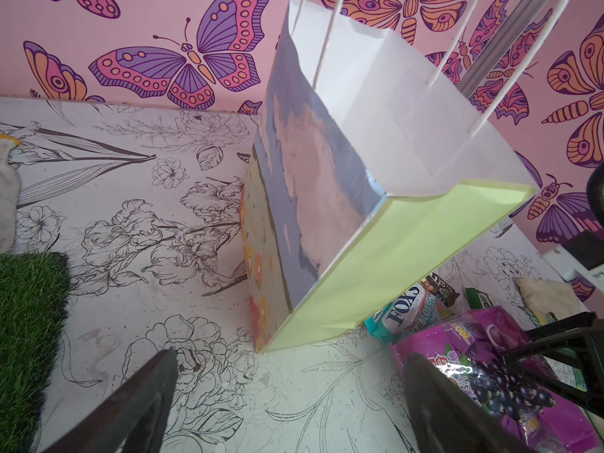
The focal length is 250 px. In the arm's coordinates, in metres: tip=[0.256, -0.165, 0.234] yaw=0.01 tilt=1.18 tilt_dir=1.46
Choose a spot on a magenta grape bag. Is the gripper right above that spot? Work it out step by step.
Magenta grape bag: pixel (463, 345)
Spot straight below the gripper: (231, 416)
Error right in the image: about 0.234 m
Error up in the image: about 0.058 m
Image right, in the arm's axes = (cos(yaw), sin(yaw)) = (cos(0.01), sin(0.01)) = (1.000, 0.010)
Image up, in the arm's axes = (-sin(yaw), cos(yaw)) = (-0.010, 1.000)
Move = error right * image right + error up * image up = 0.234 * (1.000, 0.010) + 0.058 * (-0.010, 1.000) = (0.233, 0.060) m
Goal = tip + move = (0.256, -0.165) + (0.233, 0.060) = (0.489, -0.105) m
Length of the move = sqrt(0.233^2 + 0.060^2) = 0.241 m
Lined up (within 0.02 m)? 0.241 >= 0.02, so no
